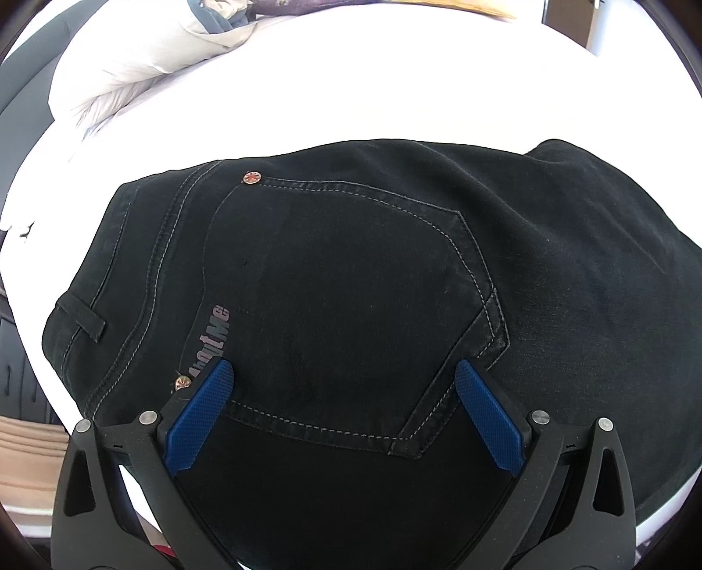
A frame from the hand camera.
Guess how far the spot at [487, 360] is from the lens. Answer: 4.8 inches
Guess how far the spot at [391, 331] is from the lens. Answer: 5.1 inches
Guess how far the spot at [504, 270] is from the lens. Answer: 5.4 inches
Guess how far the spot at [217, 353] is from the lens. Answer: 5.2 inches
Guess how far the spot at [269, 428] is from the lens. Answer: 4.7 inches
